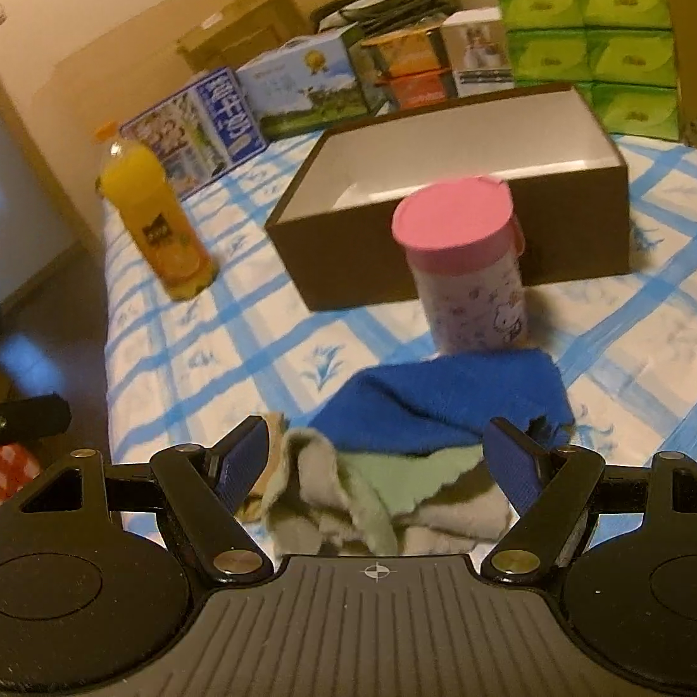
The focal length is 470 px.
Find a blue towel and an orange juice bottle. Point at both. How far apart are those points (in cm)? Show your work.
Blue towel: pixel (428, 406), depth ≈ 32.2 cm
Orange juice bottle: pixel (132, 178), depth ≈ 53.8 cm
Gap in the image plane ≈ 42.5 cm
Depth gap = 53.8 - 32.2 = 21.6 cm
Total distance = √(gap in the image plane² + depth gap²) = √(42.5² + 21.6²) = 47.7 cm
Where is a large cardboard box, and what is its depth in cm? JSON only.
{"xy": [537, 138], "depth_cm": 56.3}
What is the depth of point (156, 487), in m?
0.081
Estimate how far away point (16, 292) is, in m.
2.438
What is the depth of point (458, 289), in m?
0.336
